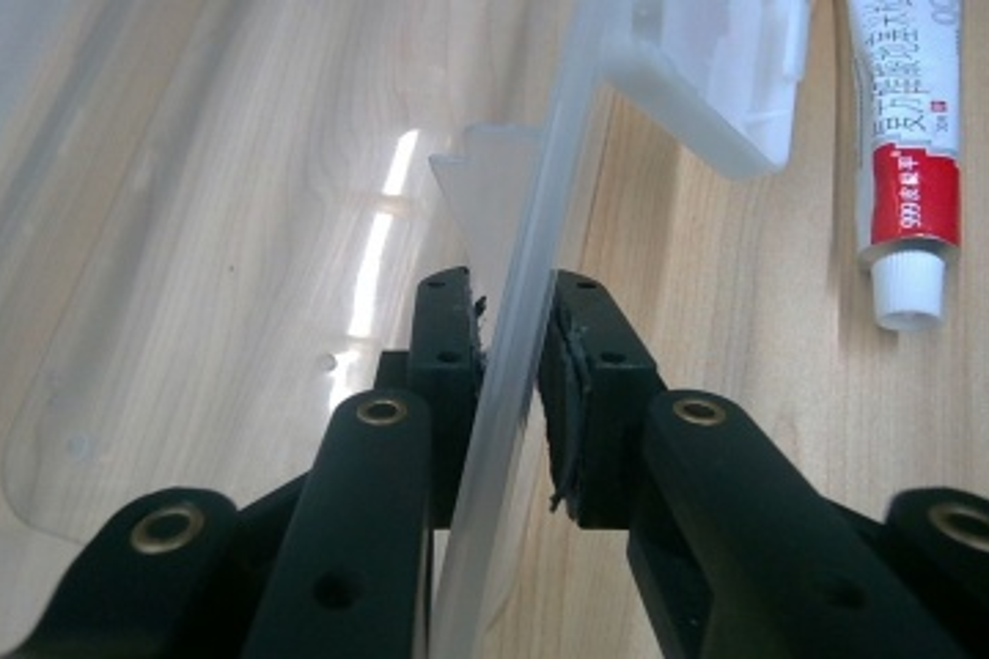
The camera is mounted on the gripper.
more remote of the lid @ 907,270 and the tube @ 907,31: The tube
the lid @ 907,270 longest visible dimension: 0.8 inches
